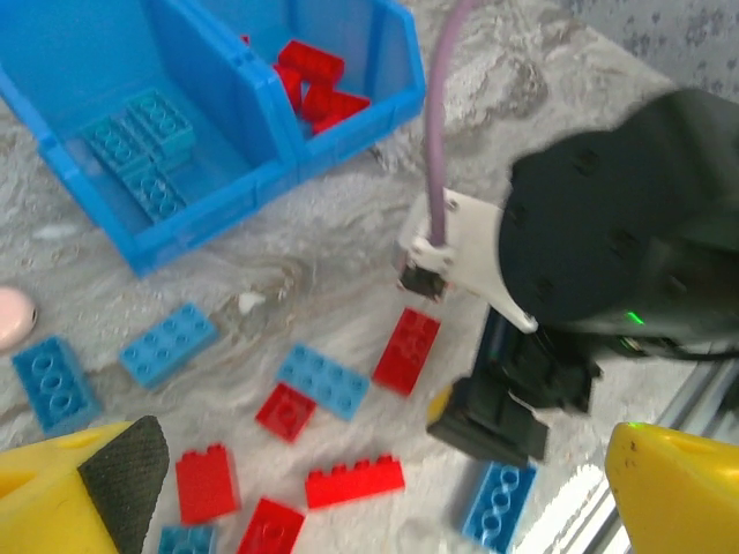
1. The small blue square near (201, 536) — how much sideways and how much up or down to line up?
11 cm left; 19 cm down
2. Left or right: which way must the jaws travel to line up with the eight-stud blue brick near (331, 386)?
Left
3. Ignoring left-right and up-down, how far ahead of the fingers along the gripper's axis is the eight-stud blue brick near (331, 386)?
~19 cm
4. Teleop check — nudging the hand 6.7 cm forward, would it still be short of the small blue square near (201, 536)?
Yes
